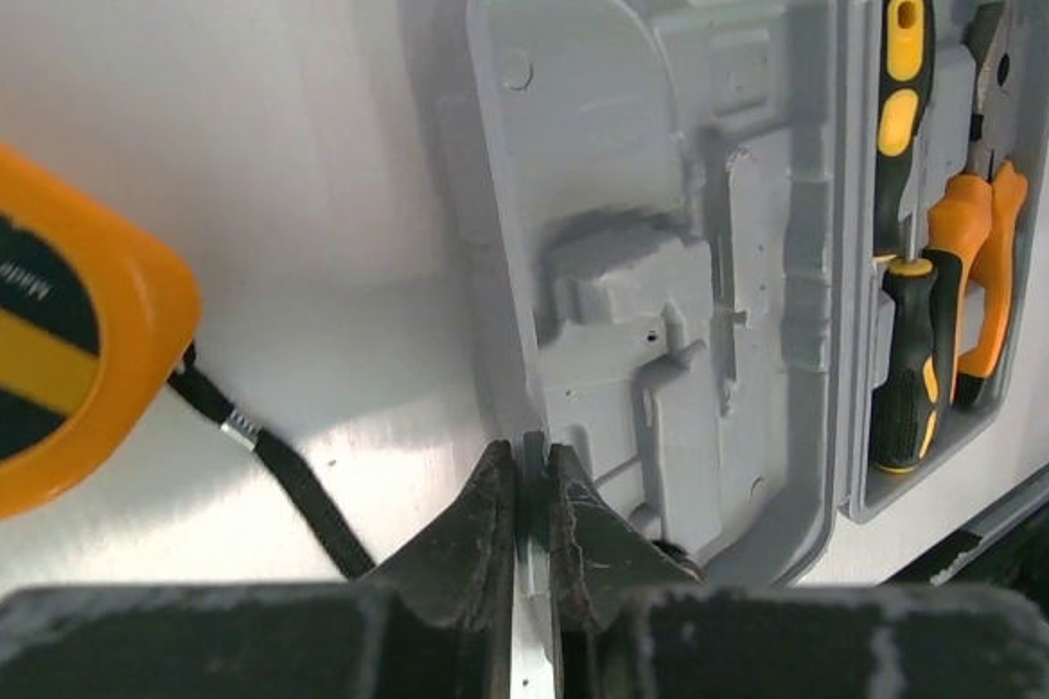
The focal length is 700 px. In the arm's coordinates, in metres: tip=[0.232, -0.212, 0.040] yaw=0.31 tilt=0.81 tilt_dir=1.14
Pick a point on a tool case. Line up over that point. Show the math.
Tool case: pixel (670, 96)
Where the gripper would land: (525, 458)
Offset right in the image ≈ 0.059 m
Offset up in the image ≈ 0.076 m
Image right, in the arm's axes = (cos(yaw), sin(yaw)) = (cos(0.31), sin(0.31)) = (0.952, 0.305)
Image up, in the arm's axes = (-sin(yaw), cos(yaw)) = (-0.305, 0.952)
Move = offset right * image right + offset up * image up = 0.059 * (0.952, 0.305) + 0.076 * (-0.305, 0.952) = (0.033, 0.090) m
Target = tip + move = (0.232, -0.212) + (0.033, 0.090) = (0.265, -0.122) m
Length of the move = sqrt(0.033^2 + 0.090^2) = 0.096 m
Already lined up (within 0.02 m)? 0.096 >= 0.02, so no
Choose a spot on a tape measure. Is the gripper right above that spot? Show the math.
Tape measure: pixel (79, 306)
Where the gripper would land: (525, 458)
Offset right in the image ≈ -0.075 m
Offset up in the image ≈ 0.042 m
Image right, in the arm's axes = (cos(yaw), sin(yaw)) = (cos(0.31), sin(0.31)) = (0.952, 0.305)
Image up, in the arm's axes = (-sin(yaw), cos(yaw)) = (-0.305, 0.952)
Move = offset right * image right + offset up * image up = -0.075 * (0.952, 0.305) + 0.042 * (-0.305, 0.952) = (-0.084, 0.017) m
Target = tip + move = (0.232, -0.212) + (-0.084, 0.017) = (0.148, -0.195) m
Length of the move = sqrt((-0.084)^2 + 0.017^2) = 0.086 m
Lined up (within 0.02 m)? 0.086 >= 0.02, so no
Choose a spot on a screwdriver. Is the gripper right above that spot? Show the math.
Screwdriver: pixel (906, 405)
Where the gripper would land: (525, 458)
Offset right in the image ≈ 0.172 m
Offset up in the image ≈ -0.028 m, after correcting for the viewing angle (in raw pixels, the point is above the landing spot)
Image right, in the arm's axes = (cos(yaw), sin(yaw)) = (cos(0.31), sin(0.31)) = (0.952, 0.305)
Image up, in the arm's axes = (-sin(yaw), cos(yaw)) = (-0.305, 0.952)
Move = offset right * image right + offset up * image up = 0.172 * (0.952, 0.305) + (-0.028) * (-0.305, 0.952) = (0.172, 0.026) m
Target = tip + move = (0.232, -0.212) + (0.172, 0.026) = (0.404, -0.186) m
Length of the move = sqrt(0.172^2 + 0.026^2) = 0.174 m
Lined up (within 0.02 m)? 0.174 >= 0.02, so no
